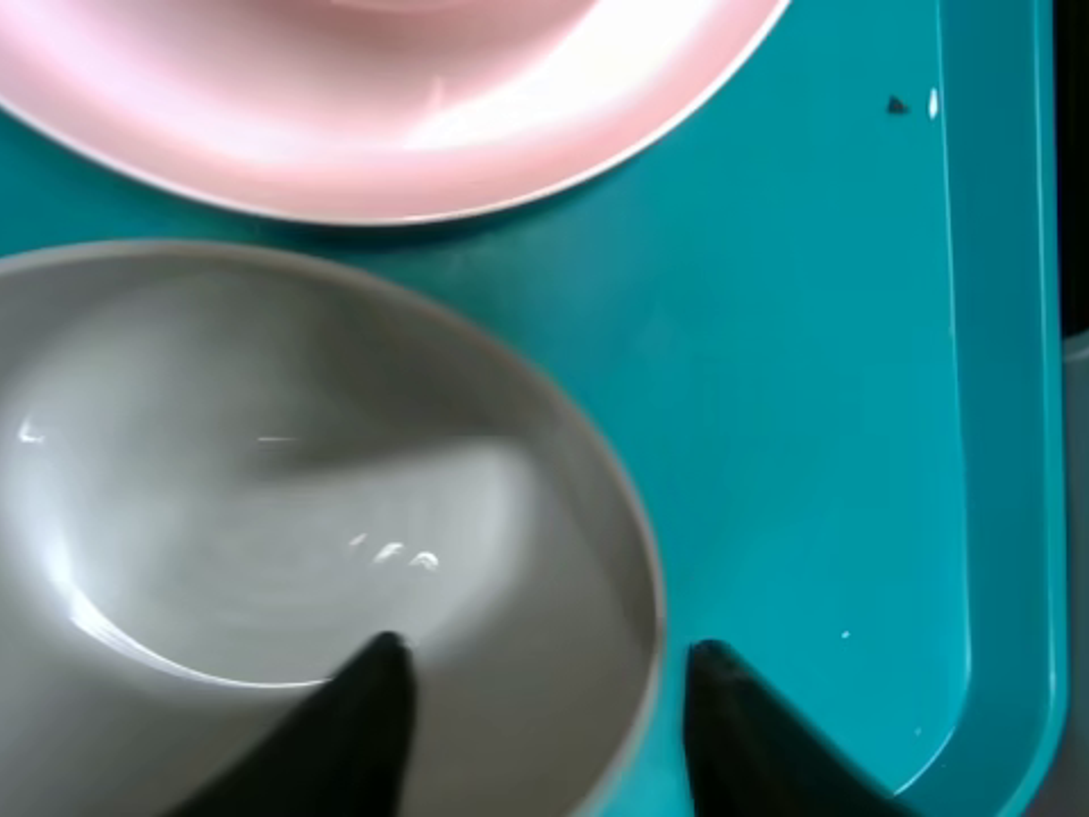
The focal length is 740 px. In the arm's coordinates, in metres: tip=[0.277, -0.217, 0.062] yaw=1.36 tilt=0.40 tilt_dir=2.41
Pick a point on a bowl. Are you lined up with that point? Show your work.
Bowl: pixel (198, 464)
Going straight down, the gripper lands at: (485, 537)
Offset right in the picture ~ -0.056 m
Offset up in the picture ~ 0.017 m
Picture right, in the arm's axes = (cos(yaw), sin(yaw)) = (cos(1.36), sin(1.36)) = (0.209, 0.978)
Picture up, in the arm's axes = (-sin(yaw), cos(yaw)) = (-0.978, 0.209)
Move = offset right * picture right + offset up * picture up = -0.056 * (0.209, 0.978) + 0.017 * (-0.978, 0.209) = (-0.028, -0.051) m
New position = tip + move = (0.277, -0.217) + (-0.028, -0.051) = (0.249, -0.268) m
Distance to move = sqrt((-0.028)**2 + (-0.051)**2) = 0.058 m
Lined up (within 0.02 m)? 0.058 >= 0.02, so no
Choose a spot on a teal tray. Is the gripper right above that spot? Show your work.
Teal tray: pixel (779, 296)
Going straight down, the gripper lands at: (485, 537)
Offset right in the picture ~ 0.068 m
Offset up in the picture ~ 0.051 m
Picture right, in the arm's axes = (cos(yaw), sin(yaw)) = (cos(1.36), sin(1.36)) = (0.209, 0.978)
Picture up, in the arm's axes = (-sin(yaw), cos(yaw)) = (-0.978, 0.209)
Move = offset right * picture right + offset up * picture up = 0.068 * (0.209, 0.978) + 0.051 * (-0.978, 0.209) = (-0.036, 0.077) m
New position = tip + move = (0.277, -0.217) + (-0.036, 0.077) = (0.241, -0.140) m
Distance to move = sqrt((-0.036)**2 + 0.077**2) = 0.085 m
Lined up (within 0.02 m)? 0.085 >= 0.02, so no
